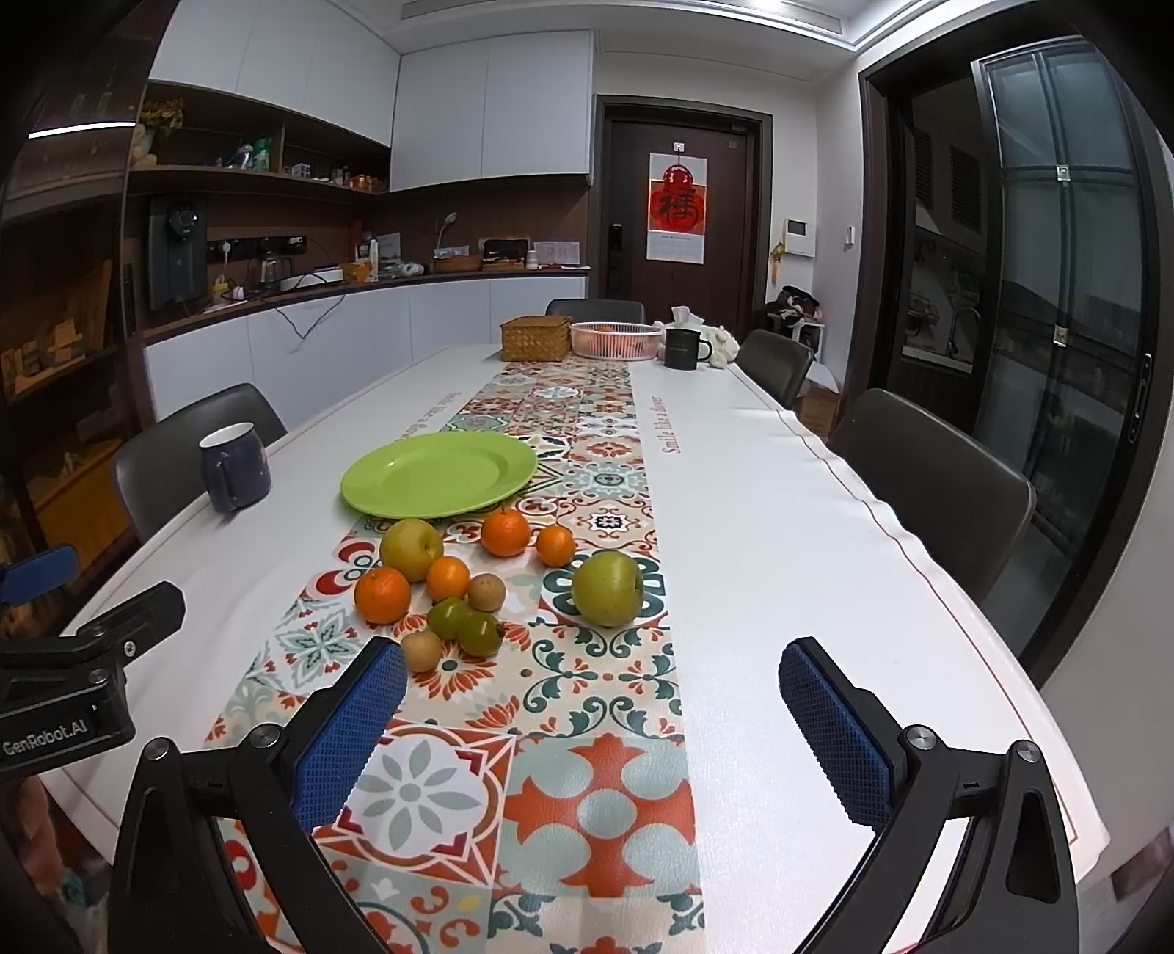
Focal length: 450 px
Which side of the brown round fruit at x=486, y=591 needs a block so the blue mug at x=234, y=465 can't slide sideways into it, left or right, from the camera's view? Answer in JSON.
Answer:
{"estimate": "left"}
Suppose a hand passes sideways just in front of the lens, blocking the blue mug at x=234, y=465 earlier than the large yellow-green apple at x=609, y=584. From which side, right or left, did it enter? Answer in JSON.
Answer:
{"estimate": "left"}
